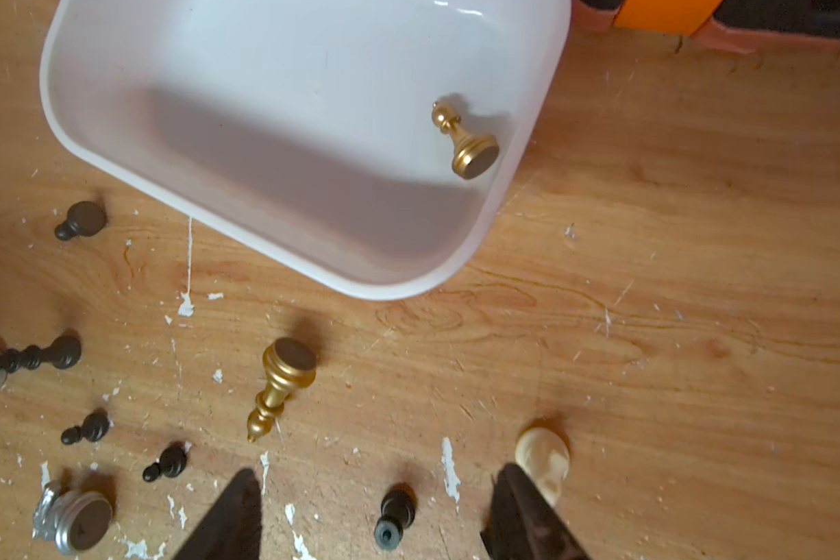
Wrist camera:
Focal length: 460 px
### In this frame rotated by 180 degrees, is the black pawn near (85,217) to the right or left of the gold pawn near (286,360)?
right

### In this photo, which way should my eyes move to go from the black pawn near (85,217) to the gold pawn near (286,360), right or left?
right

